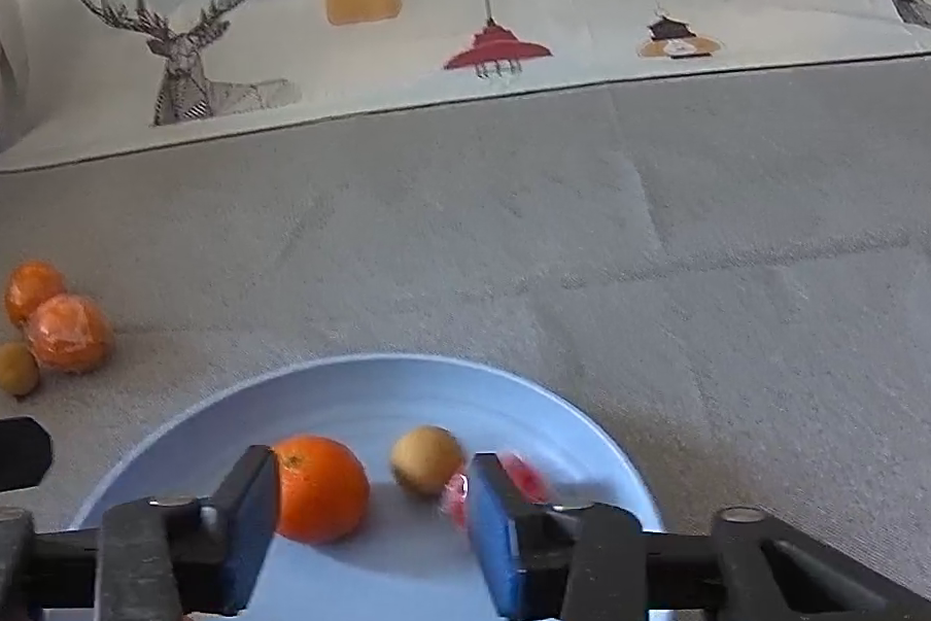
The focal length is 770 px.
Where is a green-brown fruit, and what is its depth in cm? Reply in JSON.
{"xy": [13, 370], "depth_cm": 34.8}
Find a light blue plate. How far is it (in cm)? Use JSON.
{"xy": [578, 421], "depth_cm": 24.5}
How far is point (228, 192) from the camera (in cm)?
47.7
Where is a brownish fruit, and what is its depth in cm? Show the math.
Position in the image: (425, 459)
Edge pixels: (399, 484), (454, 437)
Size in pixels = √((454 − 399)² + (484 − 437)²) = 72 px
Real size ≈ 2.5 cm
Distance = focal length × real size / size in pixels = 770 × 2.5 / 72 = 26.7 cm
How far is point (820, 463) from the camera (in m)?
0.234
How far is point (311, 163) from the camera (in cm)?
48.5
